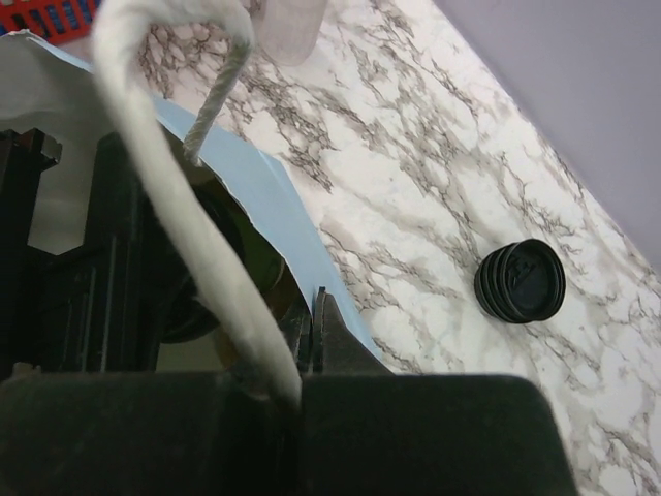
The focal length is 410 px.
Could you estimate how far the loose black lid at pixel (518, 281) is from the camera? 456 millimeters
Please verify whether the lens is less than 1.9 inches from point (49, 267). No
